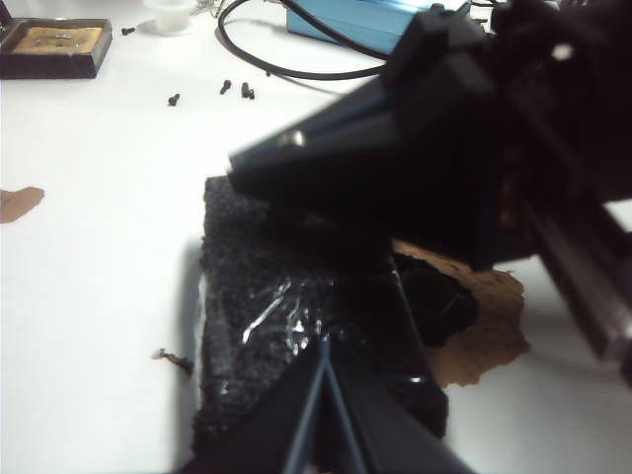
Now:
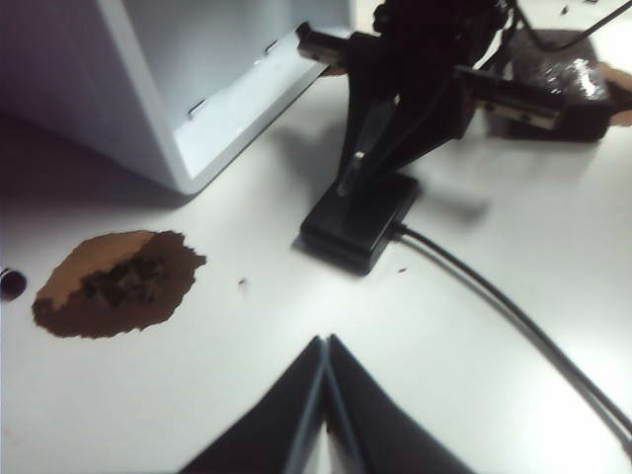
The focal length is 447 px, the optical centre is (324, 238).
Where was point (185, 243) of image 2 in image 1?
out of view
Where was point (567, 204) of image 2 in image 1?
out of view
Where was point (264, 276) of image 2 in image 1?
out of view
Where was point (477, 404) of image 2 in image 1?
out of view
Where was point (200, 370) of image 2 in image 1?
out of view
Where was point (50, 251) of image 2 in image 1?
out of view
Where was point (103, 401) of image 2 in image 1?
out of view
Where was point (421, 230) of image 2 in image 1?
out of view
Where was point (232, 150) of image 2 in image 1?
out of view
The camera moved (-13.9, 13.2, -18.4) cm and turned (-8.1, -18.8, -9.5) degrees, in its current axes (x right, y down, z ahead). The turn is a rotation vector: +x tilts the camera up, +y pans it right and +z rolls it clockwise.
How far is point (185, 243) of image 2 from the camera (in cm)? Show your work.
In image 1: out of view, so can't triangulate
Depth: about 30.1 cm
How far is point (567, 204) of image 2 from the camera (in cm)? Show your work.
In image 1: out of view, so can't triangulate
Depth: about 29.3 cm
